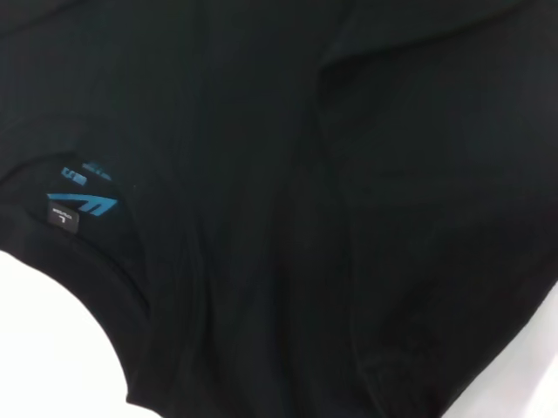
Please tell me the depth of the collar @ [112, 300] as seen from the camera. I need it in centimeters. 25.7 centimetres
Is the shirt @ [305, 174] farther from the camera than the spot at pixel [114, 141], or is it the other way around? the spot at pixel [114, 141]
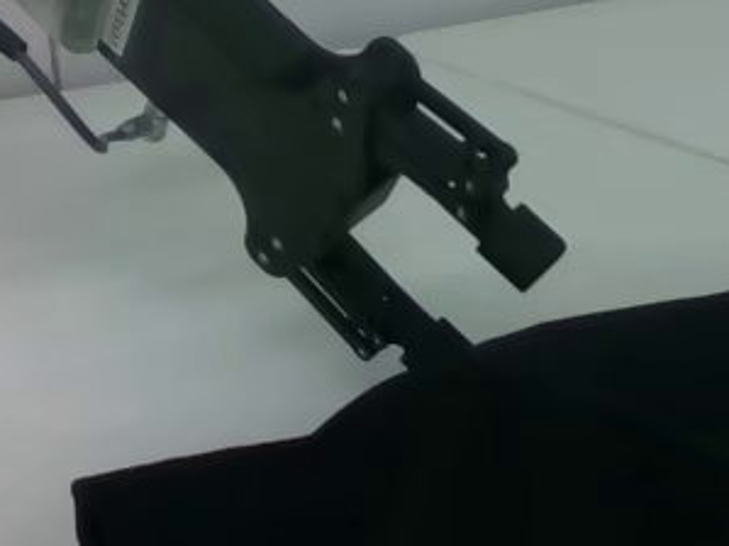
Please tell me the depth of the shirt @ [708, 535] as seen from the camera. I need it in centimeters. 38.0 centimetres
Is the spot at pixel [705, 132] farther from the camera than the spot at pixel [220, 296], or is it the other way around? the spot at pixel [705, 132]
